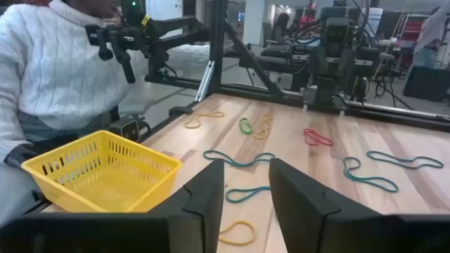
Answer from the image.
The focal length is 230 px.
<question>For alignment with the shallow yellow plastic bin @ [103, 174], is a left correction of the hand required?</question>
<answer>yes</answer>
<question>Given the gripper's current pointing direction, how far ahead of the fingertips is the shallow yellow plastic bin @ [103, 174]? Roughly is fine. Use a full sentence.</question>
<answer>The remaining forward travel before the fingers are even with the shallow yellow plastic bin @ [103, 174] is 19cm.</answer>
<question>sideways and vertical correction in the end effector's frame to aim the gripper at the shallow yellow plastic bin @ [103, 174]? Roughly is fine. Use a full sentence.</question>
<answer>The sideways and vertical offset from the gripper's axis to the shallow yellow plastic bin @ [103, 174] is 19cm left and 12cm down.</answer>
